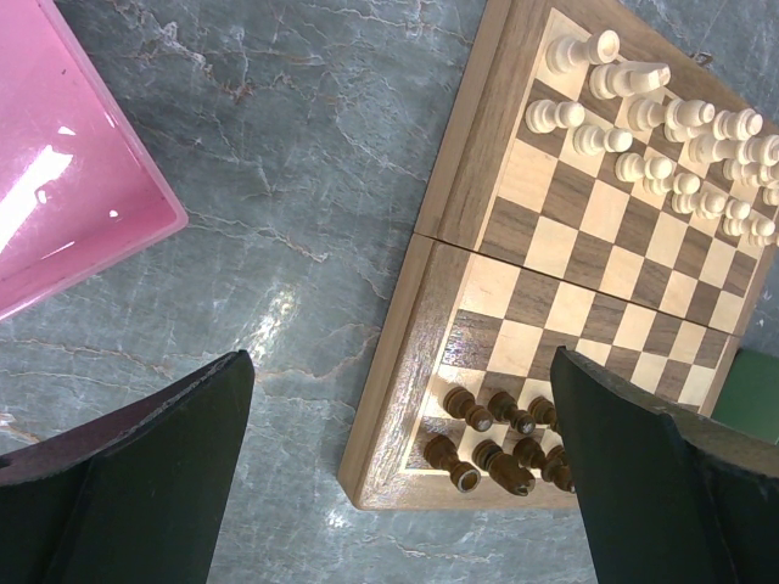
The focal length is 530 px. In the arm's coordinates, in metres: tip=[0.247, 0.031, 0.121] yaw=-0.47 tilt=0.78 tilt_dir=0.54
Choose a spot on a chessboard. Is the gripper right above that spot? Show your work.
Chessboard: pixel (559, 260)
Where the gripper would land: (290, 281)
Offset right in the image ≈ 0.143 m
Offset up in the image ≈ 0.002 m
Image right, in the arm's axes = (cos(yaw), sin(yaw)) = (cos(-0.47), sin(-0.47)) = (0.892, -0.453)
Image up, in the arm's axes = (-sin(yaw), cos(yaw)) = (0.453, 0.892)
Move = offset right · image right + offset up · image up = 0.143 · (0.892, -0.453) + 0.002 · (0.453, 0.892) = (0.128, -0.063) m
Target = tip + move = (0.247, 0.031) + (0.128, -0.063) = (0.375, -0.032) m
Length of the move = √(0.128² + (-0.063)²) = 0.143 m
Lined up (within 0.02 m)? 0.143 ≥ 0.02, so no
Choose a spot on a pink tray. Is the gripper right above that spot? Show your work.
Pink tray: pixel (28, 191)
Where the gripper would land: (290, 281)
Offset right in the image ≈ -0.096 m
Offset up in the image ≈ 0.045 m
Image right, in the arm's axes = (cos(yaw), sin(yaw)) = (cos(-0.47), sin(-0.47)) = (0.892, -0.453)
Image up, in the arm's axes = (-sin(yaw), cos(yaw)) = (0.453, 0.892)
Move = offset right · image right + offset up · image up = -0.096 · (0.892, -0.453) + 0.045 · (0.453, 0.892) = (-0.065, 0.084) m
Target = tip + move = (0.247, 0.031) + (-0.065, 0.084) = (0.182, 0.115) m
Length of the move = √((-0.065)² + 0.084²) = 0.106 m
Lined up (within 0.02 m)? 0.106 ≥ 0.02, so no
